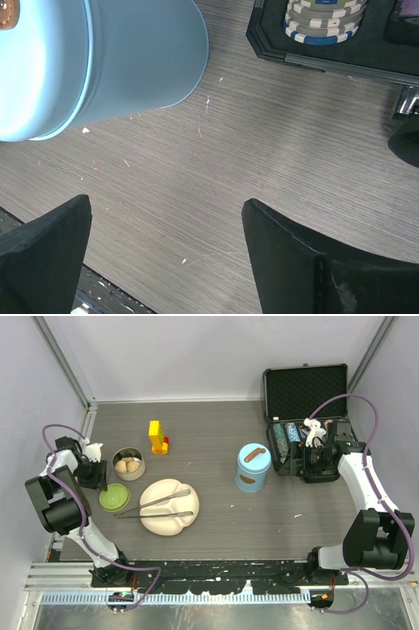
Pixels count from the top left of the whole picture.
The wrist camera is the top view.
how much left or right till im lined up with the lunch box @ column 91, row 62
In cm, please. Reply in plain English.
The arm's lateral step to align the jaws with the lunch box @ column 91, row 62 is 3.3 centimeters left.

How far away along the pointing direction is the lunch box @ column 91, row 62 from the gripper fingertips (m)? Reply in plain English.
Moving straight along its axis, the tool tip reaches the level of the lunch box @ column 91, row 62 after 0.040 meters.

